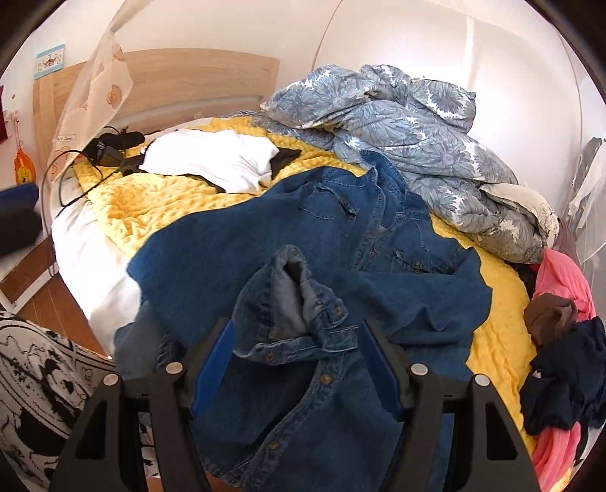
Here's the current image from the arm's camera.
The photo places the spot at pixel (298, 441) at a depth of 149 mm.
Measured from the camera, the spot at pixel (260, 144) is 458 mm away.
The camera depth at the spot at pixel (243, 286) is 196 mm.
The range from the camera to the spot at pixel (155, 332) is 148 mm.
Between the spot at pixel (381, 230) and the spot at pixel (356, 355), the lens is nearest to the spot at pixel (356, 355).
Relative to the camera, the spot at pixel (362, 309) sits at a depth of 225 mm.
